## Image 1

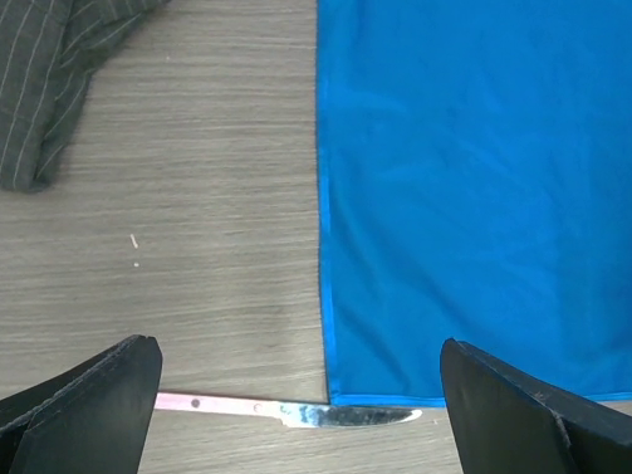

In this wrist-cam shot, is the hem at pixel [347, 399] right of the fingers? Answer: Yes.
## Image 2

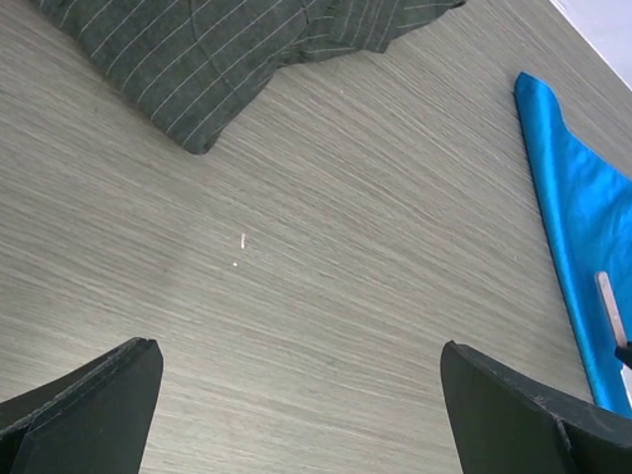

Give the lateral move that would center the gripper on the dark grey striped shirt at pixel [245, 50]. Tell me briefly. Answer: Probably 34 millimeters left.
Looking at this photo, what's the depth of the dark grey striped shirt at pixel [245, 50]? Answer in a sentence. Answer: I'd say 301 millimeters.
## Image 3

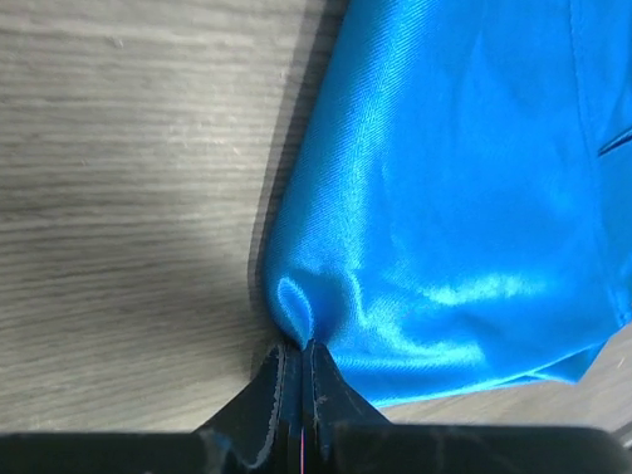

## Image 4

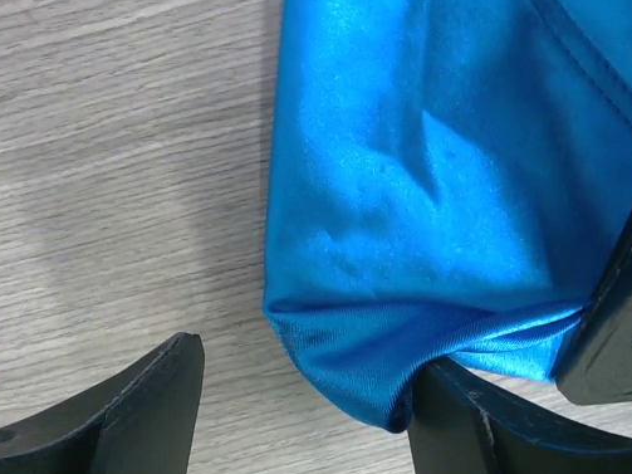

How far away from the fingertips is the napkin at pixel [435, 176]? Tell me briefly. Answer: My estimate: 67 millimeters.
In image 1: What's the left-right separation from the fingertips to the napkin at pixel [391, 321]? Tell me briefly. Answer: Around 70 millimeters right.
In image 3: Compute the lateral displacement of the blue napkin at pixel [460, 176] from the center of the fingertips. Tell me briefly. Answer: 52 millimeters right, more or less.
